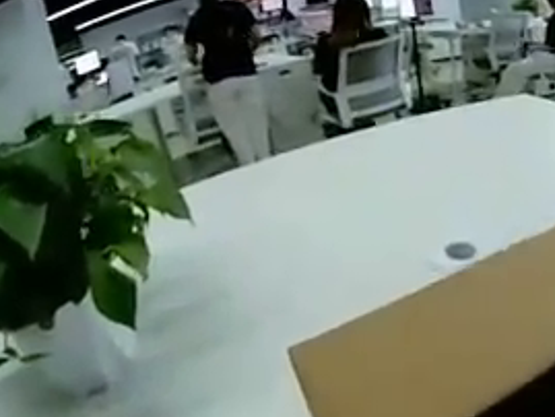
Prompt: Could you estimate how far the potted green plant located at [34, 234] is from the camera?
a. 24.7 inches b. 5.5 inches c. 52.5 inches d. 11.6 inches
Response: d

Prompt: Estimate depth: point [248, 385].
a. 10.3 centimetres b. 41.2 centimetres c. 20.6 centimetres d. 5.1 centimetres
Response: b

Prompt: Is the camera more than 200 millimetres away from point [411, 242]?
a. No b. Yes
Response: b

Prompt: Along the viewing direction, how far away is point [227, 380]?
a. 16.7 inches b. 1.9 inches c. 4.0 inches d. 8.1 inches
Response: a

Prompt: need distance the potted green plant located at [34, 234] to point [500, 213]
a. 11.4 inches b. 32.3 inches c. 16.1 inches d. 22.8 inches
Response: d

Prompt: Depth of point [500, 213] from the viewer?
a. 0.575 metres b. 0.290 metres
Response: a

